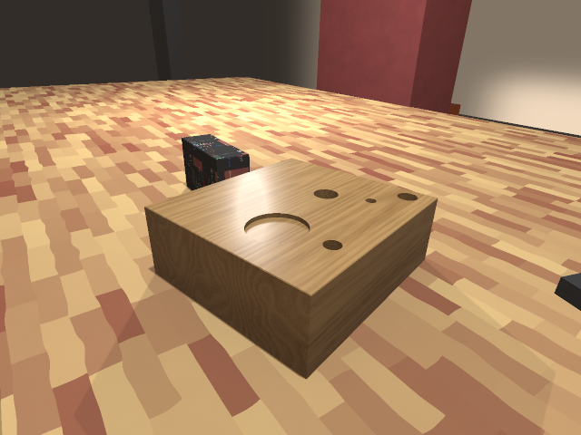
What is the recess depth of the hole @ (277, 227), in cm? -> 0.3
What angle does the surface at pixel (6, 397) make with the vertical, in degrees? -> 90
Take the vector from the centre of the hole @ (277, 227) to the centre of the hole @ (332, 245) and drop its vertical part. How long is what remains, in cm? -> 4.0
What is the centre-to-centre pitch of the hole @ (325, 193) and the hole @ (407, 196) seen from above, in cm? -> 6.4
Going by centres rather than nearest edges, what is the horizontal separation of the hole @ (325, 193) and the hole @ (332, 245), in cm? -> 8.0
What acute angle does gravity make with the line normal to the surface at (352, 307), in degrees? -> 90
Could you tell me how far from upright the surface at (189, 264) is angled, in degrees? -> 0
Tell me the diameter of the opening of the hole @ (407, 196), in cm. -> 1.6
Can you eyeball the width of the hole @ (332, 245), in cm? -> 1.2
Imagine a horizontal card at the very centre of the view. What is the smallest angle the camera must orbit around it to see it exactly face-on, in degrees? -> 64
